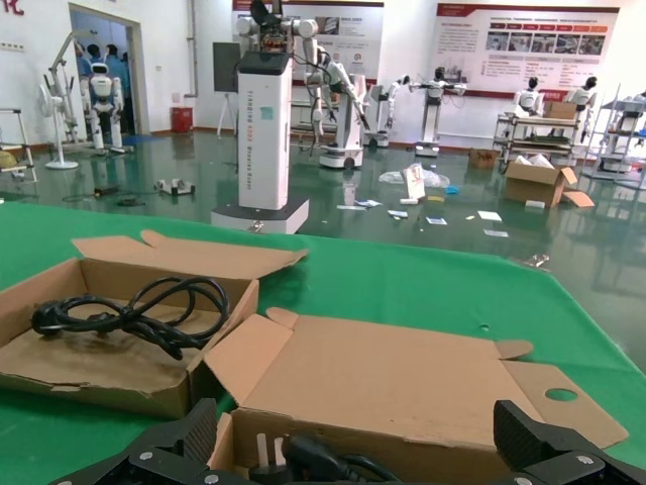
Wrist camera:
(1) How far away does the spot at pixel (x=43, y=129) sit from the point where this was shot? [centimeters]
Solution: roughly 492.4 centimeters
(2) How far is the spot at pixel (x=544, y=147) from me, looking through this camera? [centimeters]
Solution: roughly 539.2 centimeters
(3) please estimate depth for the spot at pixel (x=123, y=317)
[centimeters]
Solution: roughly 40.3 centimeters
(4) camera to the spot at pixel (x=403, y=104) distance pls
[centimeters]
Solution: roughly 624.1 centimeters
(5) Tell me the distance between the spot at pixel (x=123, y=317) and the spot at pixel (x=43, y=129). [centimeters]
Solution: roughly 582.1 centimeters
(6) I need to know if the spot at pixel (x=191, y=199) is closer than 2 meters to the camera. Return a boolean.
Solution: false
